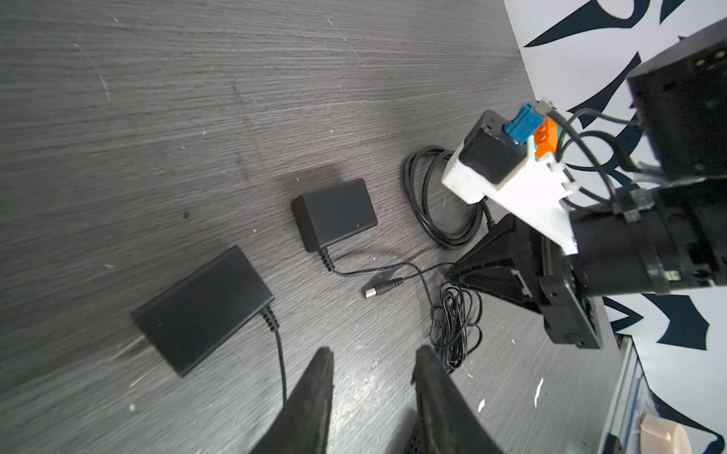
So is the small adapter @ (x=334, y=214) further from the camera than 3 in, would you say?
Yes
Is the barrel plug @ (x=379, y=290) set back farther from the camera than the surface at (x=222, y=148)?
Yes
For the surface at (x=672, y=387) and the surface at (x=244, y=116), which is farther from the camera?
The surface at (x=672, y=387)
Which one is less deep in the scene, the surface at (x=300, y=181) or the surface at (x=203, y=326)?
The surface at (x=203, y=326)
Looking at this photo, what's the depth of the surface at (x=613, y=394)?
About 16.7 in
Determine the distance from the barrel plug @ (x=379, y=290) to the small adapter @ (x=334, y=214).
About 3.0 in
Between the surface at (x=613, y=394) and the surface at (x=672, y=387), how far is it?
About 8.0 in
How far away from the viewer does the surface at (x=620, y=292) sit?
About 6.2 in
